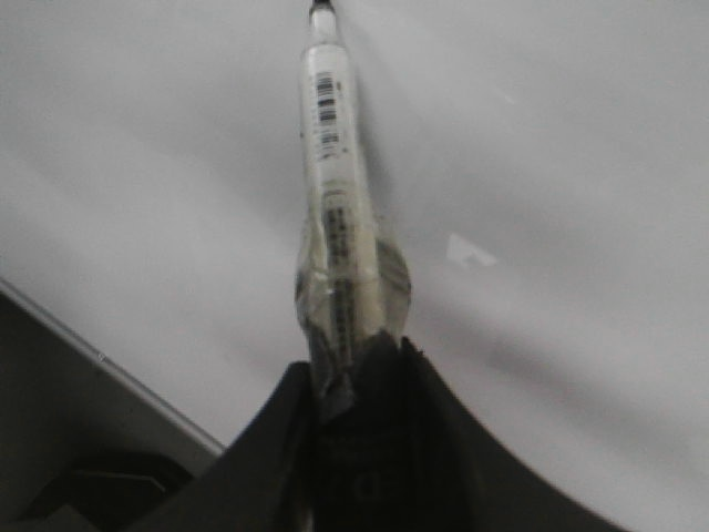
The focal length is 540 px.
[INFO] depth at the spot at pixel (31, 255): 34.2 cm
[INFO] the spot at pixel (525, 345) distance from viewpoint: 18.2 cm
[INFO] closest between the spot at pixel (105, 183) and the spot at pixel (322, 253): the spot at pixel (322, 253)
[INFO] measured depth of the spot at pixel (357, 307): 10.6 cm
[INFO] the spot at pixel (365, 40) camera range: 15.3 cm
